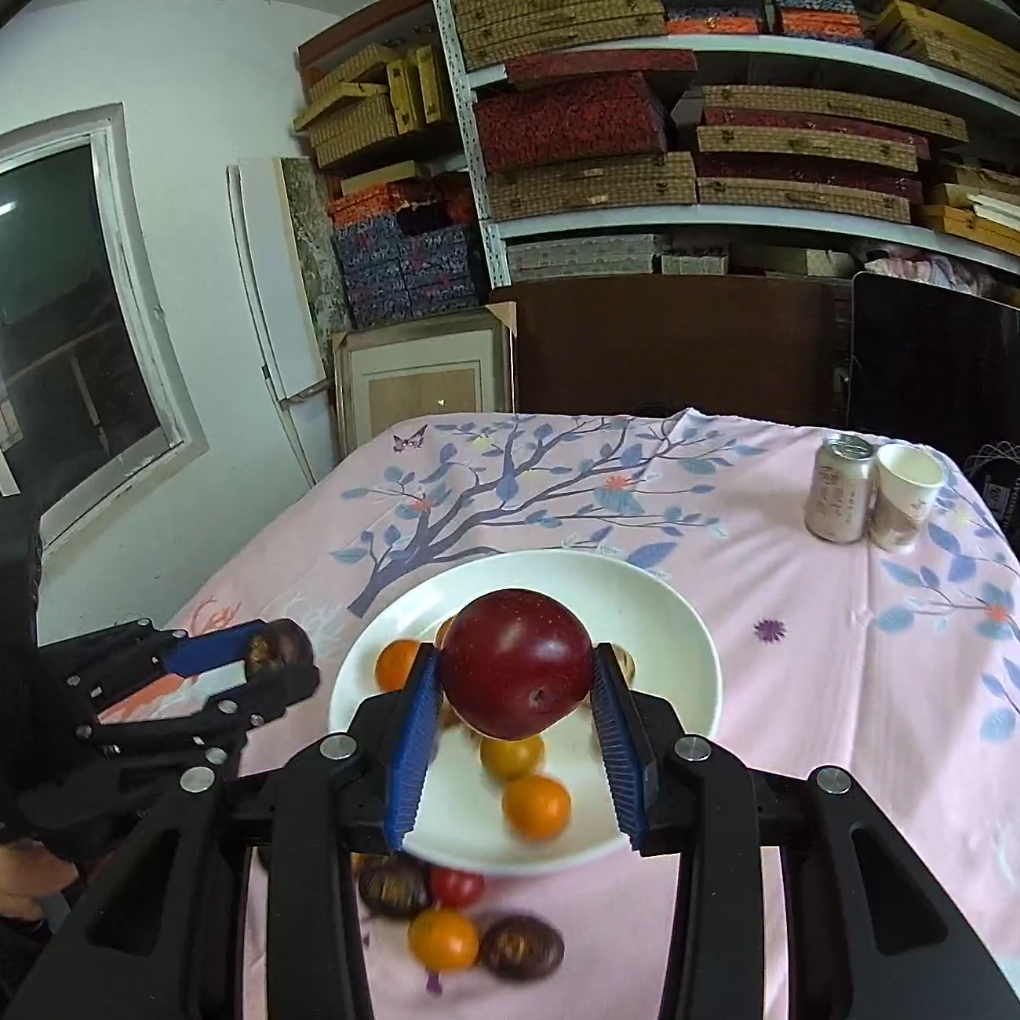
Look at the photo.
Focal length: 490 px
If the camera were focused on the orange @ (534, 802), would switching to the red fruit @ (516, 653) mean focusing farther away?
A: no
B: yes
Answer:
A
Suppose a tracker confused the two and placed the paper cup at the red fruit @ (516, 653)'s location. In the image, is its error toward the right or left?
A: left
B: right
Answer:
A
Using top-left origin pixel coordinates, which of the dark fruit @ (521, 947) or the red fruit @ (516, 653) has the minimum vertical coordinate?
A: the dark fruit
B: the red fruit
Answer:
B
Does the right side of the frame lie nearer to the paper cup than the left side does?
A: yes
B: no
Answer:
A
